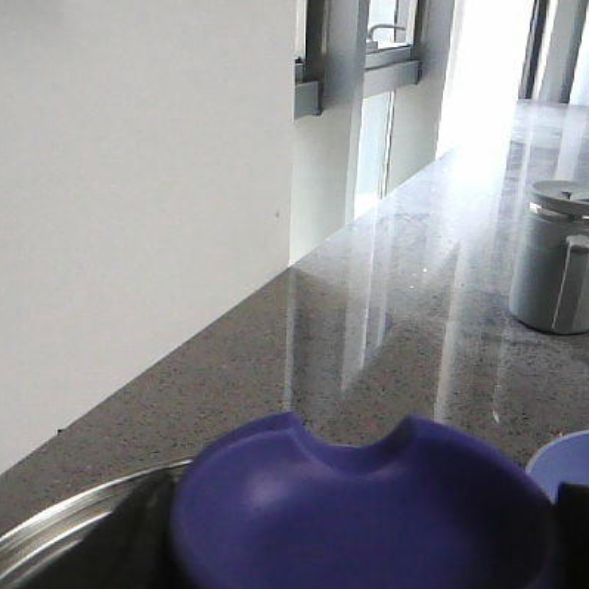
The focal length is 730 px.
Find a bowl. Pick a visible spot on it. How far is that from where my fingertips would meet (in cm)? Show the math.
Where the fingertips would meet: at (369, 531), depth ≈ 11.6 cm
Bowl: at (391, 561), depth ≈ 10.2 cm
Ahead = object depth - fingertip depth = 10.2 - 11.6 = -1.4 cm
Right of the fingertips ≈ 0.3 cm
Down from the fingertips ≈ 0.0 cm
Distance = sqrt(ahead^2 + right^2 + down^2) = sqrt((-1.4)^2 + 0.3^2 + 0.0^2) = 1.4 cm
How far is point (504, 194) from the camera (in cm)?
111.9
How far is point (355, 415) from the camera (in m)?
0.51
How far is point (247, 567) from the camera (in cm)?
9.8
